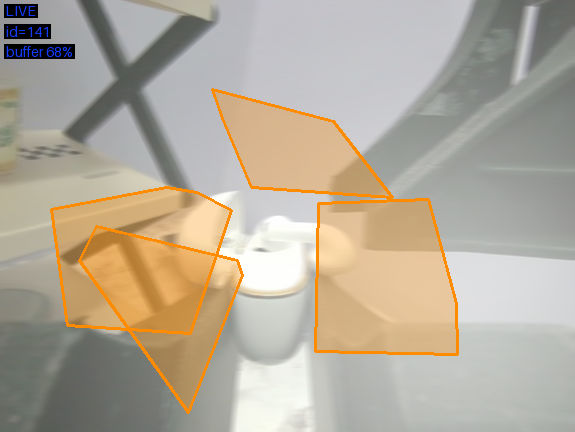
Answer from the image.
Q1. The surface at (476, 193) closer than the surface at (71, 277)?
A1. yes

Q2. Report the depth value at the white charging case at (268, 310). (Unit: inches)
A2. 3.7 inches

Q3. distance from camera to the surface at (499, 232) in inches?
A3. 4.0 inches

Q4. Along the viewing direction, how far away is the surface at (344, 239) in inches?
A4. 4.3 inches

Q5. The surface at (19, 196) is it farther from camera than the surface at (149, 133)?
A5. no

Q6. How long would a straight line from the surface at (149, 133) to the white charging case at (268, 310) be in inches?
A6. 15.6 inches

